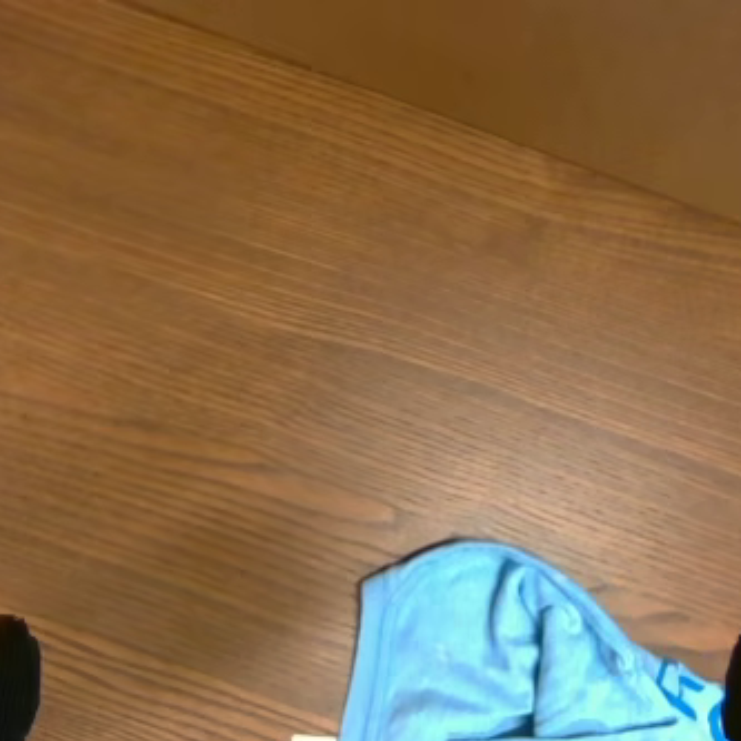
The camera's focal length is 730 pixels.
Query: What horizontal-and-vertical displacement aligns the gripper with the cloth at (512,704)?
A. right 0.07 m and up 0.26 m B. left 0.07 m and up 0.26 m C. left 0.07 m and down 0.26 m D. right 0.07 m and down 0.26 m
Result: D. right 0.07 m and down 0.26 m
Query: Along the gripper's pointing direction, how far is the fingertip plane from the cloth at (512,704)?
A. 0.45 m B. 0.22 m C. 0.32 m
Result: B. 0.22 m
